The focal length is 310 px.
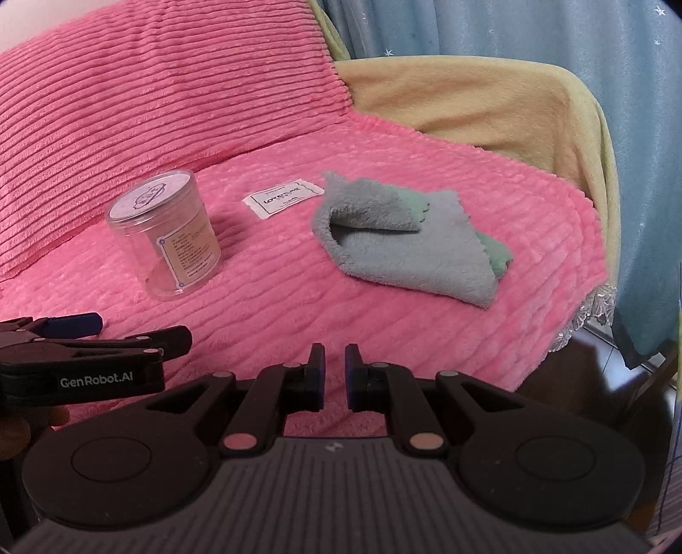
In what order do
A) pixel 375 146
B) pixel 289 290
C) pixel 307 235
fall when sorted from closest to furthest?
pixel 289 290, pixel 307 235, pixel 375 146

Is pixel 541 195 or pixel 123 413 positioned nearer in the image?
pixel 123 413

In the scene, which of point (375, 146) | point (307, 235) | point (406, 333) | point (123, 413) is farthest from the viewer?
point (375, 146)

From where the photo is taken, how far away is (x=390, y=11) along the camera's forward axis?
614 mm

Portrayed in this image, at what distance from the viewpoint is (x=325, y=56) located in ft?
2.020

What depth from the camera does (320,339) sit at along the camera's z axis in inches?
7.89

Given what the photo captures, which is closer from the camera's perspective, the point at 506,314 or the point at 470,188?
the point at 506,314

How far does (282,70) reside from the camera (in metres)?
0.568

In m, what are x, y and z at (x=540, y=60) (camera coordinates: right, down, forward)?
(0.394, -0.403, 0.409)

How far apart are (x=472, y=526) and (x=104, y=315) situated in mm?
312

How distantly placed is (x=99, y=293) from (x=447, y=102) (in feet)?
1.928

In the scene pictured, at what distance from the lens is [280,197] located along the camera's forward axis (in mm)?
368

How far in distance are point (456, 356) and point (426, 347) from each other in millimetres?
22

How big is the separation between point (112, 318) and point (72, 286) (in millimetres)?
134

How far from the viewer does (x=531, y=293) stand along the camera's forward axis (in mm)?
225

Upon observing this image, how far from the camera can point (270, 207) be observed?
1.148 feet

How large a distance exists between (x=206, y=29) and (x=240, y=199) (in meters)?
0.417

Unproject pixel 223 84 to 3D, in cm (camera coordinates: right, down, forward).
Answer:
(-21.2, -35.5, 50.3)

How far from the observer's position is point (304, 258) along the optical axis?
0.266 metres

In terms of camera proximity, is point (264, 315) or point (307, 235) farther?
point (307, 235)

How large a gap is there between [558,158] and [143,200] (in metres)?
0.523

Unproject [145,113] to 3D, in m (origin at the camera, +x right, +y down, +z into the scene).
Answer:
(-0.332, -0.276, 0.433)

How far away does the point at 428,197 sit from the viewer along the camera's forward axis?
0.964 feet
